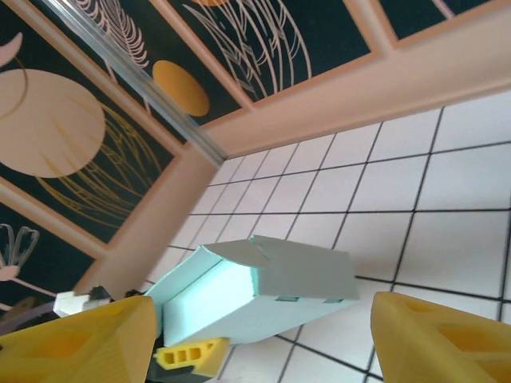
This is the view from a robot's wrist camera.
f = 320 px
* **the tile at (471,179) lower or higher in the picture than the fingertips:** higher
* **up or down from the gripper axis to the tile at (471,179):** down
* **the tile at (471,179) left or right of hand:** right
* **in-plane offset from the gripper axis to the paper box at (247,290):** 0.7 cm left and 7.4 cm down
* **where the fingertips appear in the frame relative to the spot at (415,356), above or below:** above
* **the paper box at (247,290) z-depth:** 20.4 cm
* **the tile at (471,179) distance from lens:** 37.5 cm
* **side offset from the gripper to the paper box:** 0.7 cm left
